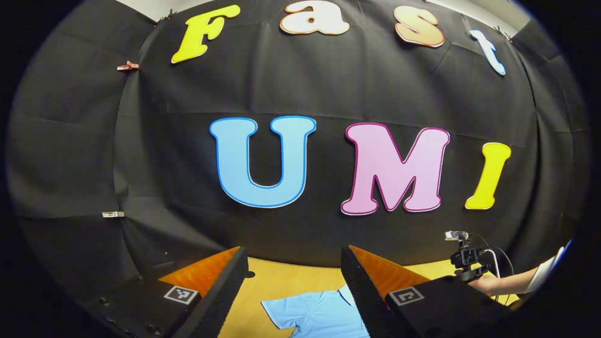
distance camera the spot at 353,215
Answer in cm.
~56.6 centimeters
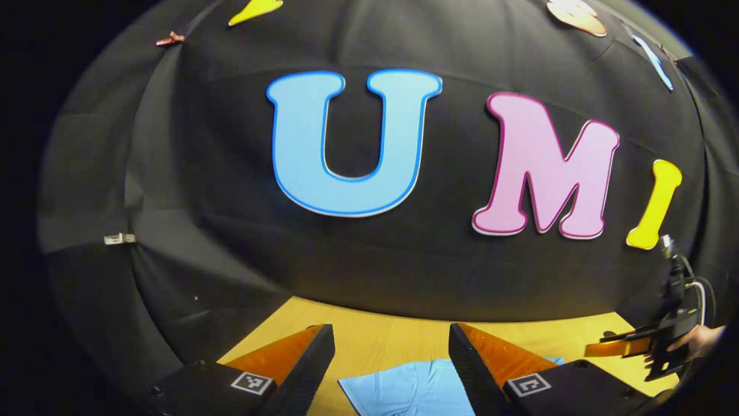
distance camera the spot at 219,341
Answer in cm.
~46.7 centimeters
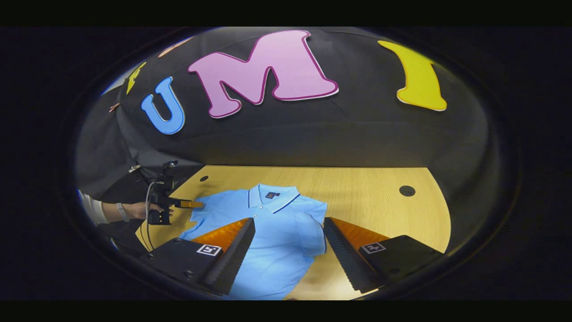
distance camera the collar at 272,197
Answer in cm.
~45.7 centimeters
